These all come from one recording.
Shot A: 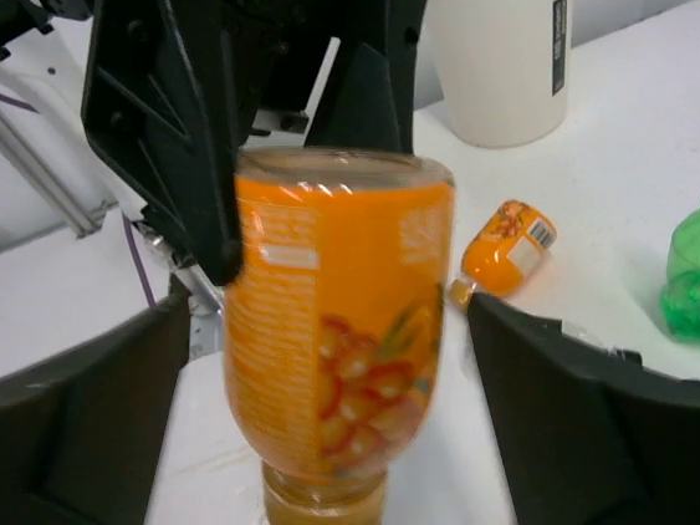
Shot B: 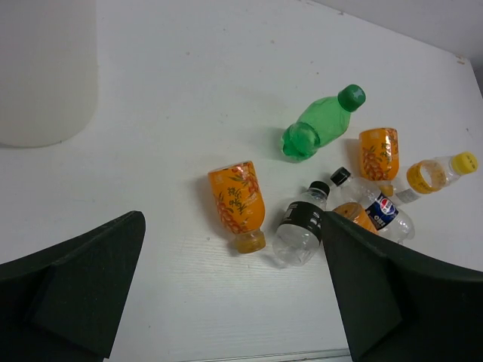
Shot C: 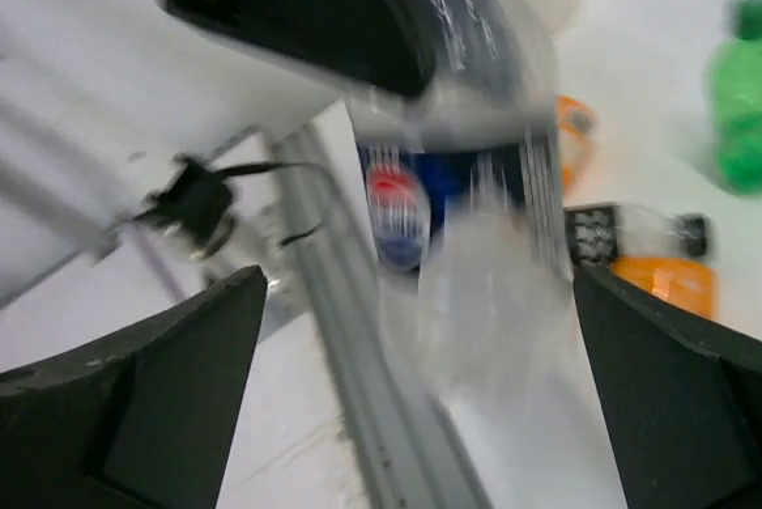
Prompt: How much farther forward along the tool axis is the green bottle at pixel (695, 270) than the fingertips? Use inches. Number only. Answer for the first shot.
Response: 5.2

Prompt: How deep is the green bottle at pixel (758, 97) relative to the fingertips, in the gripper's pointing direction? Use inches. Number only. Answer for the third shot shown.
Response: 7.4

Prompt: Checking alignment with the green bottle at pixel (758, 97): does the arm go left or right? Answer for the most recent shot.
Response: right

